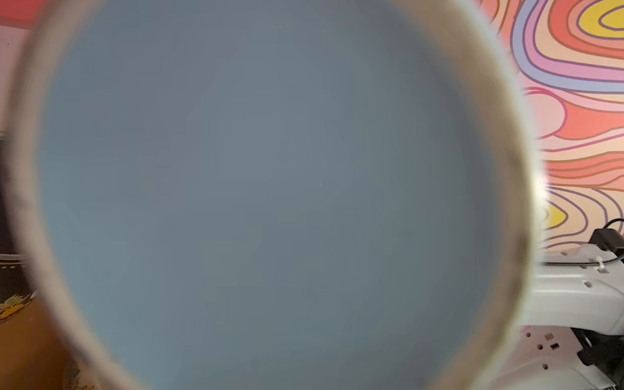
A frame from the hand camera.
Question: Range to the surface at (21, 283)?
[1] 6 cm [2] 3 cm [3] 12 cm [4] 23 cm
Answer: [4] 23 cm

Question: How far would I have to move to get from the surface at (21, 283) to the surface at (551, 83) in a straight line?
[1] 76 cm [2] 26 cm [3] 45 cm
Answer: [1] 76 cm

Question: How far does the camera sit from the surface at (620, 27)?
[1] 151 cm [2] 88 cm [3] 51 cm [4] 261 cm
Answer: [3] 51 cm

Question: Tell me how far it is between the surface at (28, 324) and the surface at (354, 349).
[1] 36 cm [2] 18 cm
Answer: [1] 36 cm

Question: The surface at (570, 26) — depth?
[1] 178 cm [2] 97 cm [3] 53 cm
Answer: [3] 53 cm

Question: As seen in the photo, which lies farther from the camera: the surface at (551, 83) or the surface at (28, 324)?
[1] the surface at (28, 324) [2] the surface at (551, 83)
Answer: [2] the surface at (551, 83)

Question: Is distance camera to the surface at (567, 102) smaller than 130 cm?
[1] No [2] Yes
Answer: [2] Yes

